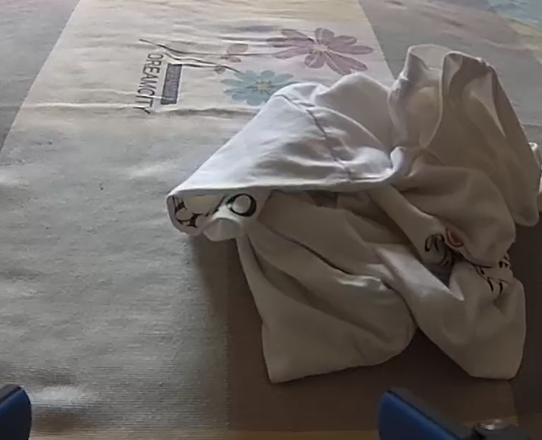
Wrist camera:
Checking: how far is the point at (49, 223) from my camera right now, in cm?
32.8 cm
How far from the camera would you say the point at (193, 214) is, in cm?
28.9 cm
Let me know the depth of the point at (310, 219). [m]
0.283 m
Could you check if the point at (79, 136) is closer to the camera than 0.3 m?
no
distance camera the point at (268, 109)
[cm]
33.3 cm
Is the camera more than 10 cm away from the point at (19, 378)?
yes
